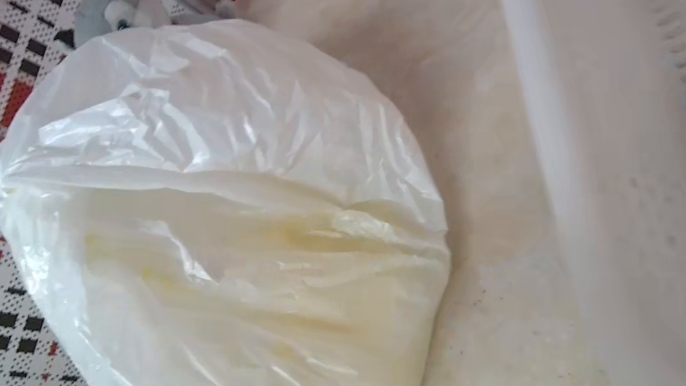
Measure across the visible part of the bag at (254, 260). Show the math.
Real span ≈ 21.3 cm
Edge pixels: (82, 375), (420, 150)
Apparent span = √((420 − 82)² + (375 − 150)²) = 406 px
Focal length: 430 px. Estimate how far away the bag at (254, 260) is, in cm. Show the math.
Depth = focal length × real span / apparent span = 430 × 21.3 / 406 = 22.6 cm
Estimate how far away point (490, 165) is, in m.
0.308
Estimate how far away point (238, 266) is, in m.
0.225
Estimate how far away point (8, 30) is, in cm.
62.1
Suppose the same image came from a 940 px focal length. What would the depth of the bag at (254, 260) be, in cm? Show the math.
Depth = focal length × real span / apparent span = 940 × 21.3 / 406 = 49.3 cm
